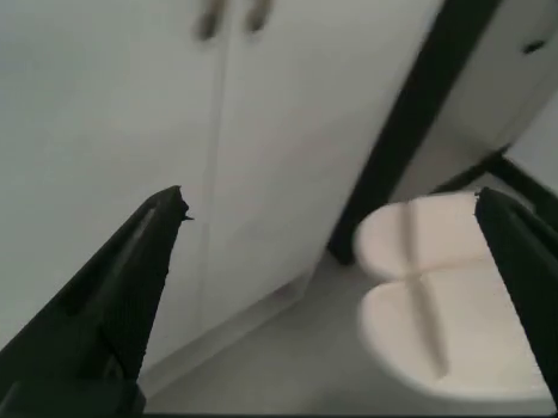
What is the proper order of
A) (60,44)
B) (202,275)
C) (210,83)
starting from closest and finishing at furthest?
(60,44) < (210,83) < (202,275)

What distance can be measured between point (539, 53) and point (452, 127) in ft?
0.974

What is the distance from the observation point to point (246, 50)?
260mm

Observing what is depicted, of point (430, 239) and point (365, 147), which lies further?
point (365, 147)

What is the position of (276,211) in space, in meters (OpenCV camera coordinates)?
(-0.003, 0.003, 0.379)

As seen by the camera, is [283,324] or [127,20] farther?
[283,324]

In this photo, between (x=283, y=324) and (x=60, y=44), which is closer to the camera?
(x=60, y=44)

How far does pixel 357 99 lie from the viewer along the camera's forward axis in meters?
0.373

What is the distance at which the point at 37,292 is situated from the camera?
0.244m

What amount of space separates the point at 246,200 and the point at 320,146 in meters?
0.090

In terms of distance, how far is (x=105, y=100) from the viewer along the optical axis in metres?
0.212

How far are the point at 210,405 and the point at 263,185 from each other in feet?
1.562

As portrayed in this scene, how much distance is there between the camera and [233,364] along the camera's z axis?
71.3 centimetres

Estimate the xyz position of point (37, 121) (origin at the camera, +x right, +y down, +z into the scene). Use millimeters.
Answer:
(-117, -43, 194)

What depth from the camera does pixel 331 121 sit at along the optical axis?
36.3 centimetres

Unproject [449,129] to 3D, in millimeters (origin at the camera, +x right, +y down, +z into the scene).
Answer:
(341, -159, 766)

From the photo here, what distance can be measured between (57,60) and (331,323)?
728mm

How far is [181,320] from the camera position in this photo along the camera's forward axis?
377mm

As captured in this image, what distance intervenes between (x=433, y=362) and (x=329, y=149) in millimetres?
224

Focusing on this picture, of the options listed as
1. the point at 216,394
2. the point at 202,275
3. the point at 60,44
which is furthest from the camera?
the point at 216,394

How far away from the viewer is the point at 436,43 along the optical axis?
514 mm

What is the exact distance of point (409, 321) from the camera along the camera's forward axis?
0.797 ft

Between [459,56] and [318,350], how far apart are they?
579 mm
